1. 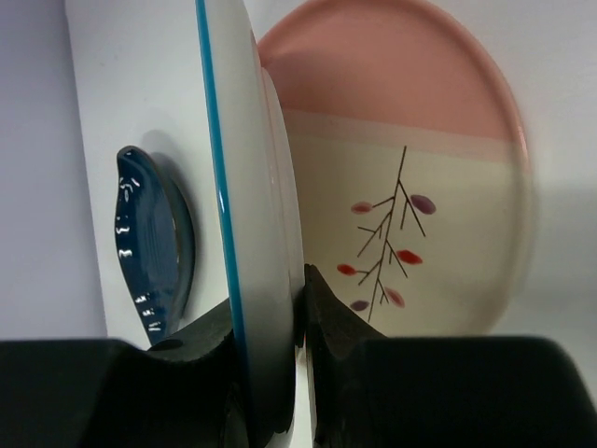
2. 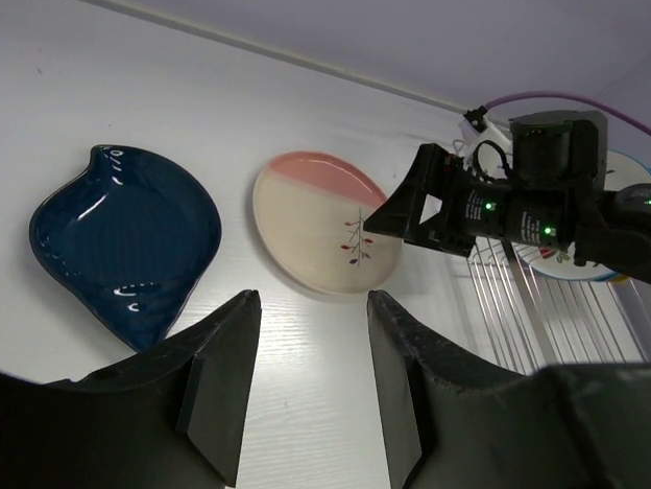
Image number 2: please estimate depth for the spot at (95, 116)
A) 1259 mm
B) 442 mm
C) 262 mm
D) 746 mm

B

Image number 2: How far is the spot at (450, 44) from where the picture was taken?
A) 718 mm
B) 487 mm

A

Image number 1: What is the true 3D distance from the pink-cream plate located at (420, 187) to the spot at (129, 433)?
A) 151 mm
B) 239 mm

A

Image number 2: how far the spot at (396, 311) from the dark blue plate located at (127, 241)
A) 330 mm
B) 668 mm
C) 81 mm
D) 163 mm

A

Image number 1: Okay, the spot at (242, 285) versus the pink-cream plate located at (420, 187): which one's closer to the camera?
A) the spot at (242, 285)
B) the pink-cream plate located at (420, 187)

A

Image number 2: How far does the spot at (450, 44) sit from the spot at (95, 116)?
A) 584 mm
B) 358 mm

A

